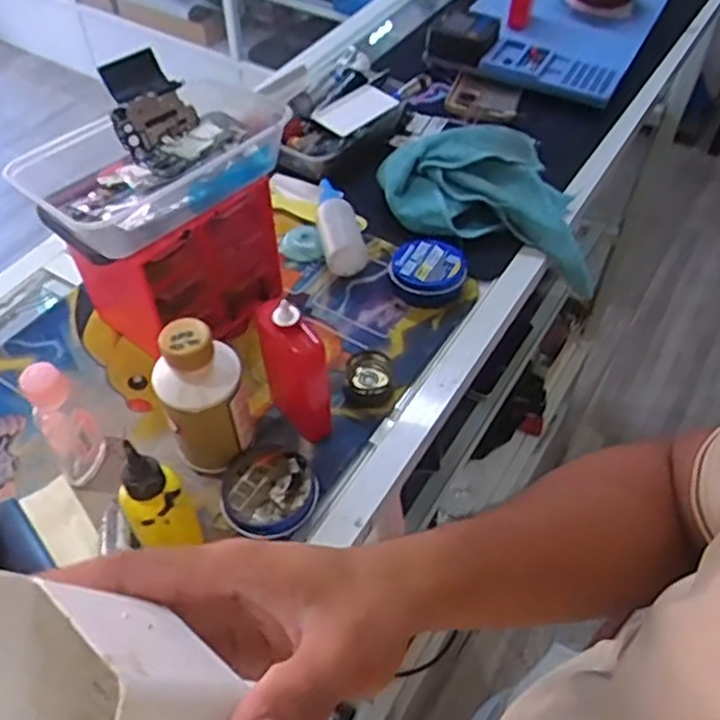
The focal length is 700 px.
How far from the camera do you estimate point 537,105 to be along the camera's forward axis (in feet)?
2.52

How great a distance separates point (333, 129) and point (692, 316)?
162.3 centimetres

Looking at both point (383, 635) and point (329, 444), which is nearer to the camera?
point (383, 635)

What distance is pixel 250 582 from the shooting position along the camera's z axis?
26.3 centimetres

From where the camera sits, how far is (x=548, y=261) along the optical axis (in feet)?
2.01

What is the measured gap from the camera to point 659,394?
1750 millimetres

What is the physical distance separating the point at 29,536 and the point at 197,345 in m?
0.18

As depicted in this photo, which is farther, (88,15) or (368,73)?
(88,15)

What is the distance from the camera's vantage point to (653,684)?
11.50 inches

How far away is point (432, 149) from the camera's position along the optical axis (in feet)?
2.01

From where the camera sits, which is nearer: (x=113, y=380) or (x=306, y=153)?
(x=113, y=380)

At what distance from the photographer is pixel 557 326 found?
4.516 ft

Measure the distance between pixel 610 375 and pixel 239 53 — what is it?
58.03 inches

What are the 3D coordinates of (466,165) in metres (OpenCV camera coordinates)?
(0.095, -0.172, 0.618)

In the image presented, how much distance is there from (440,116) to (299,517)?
0.46 meters

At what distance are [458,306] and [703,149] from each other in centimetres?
190.2

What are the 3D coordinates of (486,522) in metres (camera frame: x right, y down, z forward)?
(0.063, 0.081, 0.346)

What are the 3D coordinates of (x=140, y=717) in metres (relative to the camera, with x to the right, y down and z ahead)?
(-0.058, 0.095, 0.185)

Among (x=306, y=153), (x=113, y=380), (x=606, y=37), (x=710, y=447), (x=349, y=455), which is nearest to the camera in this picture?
(x=710, y=447)

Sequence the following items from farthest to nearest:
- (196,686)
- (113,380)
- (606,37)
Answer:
(606,37)
(113,380)
(196,686)

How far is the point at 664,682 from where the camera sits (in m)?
0.28

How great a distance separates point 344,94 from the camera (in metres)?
0.71

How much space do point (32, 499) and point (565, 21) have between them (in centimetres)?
75.5
